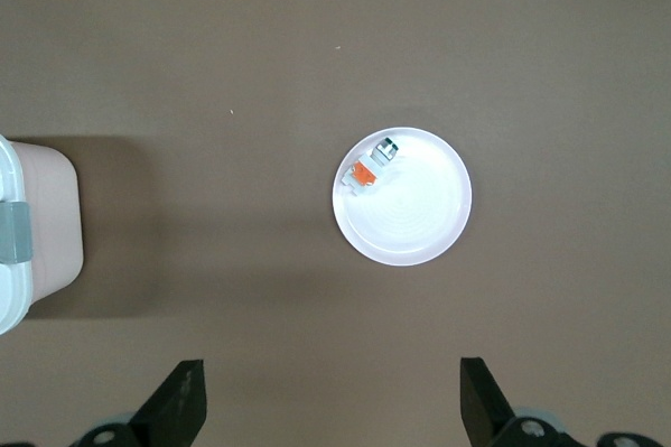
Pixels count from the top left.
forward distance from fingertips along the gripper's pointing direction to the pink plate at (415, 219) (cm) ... 43.3
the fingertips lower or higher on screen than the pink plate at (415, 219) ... lower
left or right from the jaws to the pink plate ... right
